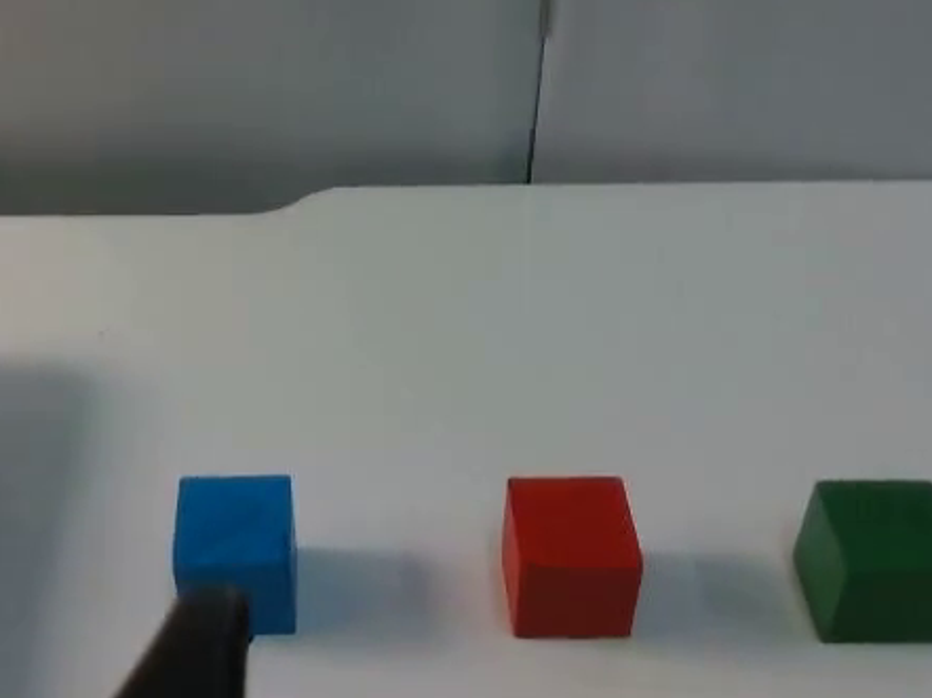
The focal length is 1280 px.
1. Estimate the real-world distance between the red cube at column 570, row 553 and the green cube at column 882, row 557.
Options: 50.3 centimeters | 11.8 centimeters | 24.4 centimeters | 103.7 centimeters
11.8 centimeters
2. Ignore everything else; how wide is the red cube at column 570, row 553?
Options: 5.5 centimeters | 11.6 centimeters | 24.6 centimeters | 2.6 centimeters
5.5 centimeters
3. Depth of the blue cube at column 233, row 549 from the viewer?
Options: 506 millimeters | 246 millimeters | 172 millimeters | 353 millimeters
506 millimeters
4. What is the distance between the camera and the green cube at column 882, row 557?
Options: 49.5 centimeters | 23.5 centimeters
49.5 centimeters
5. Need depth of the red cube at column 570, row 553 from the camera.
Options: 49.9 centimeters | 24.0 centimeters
49.9 centimeters
